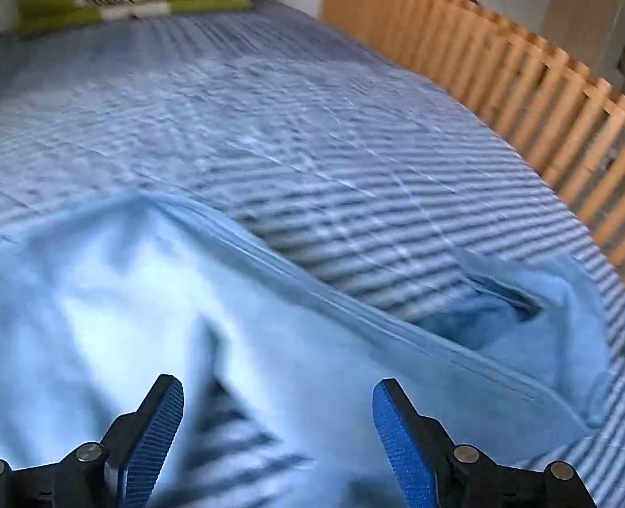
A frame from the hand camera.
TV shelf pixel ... Not visible.
pixel of the bed ... (x=277, y=125)
proximity winner the point at (x=70, y=339) vs the point at (x=172, y=3) ... point at (x=70, y=339)
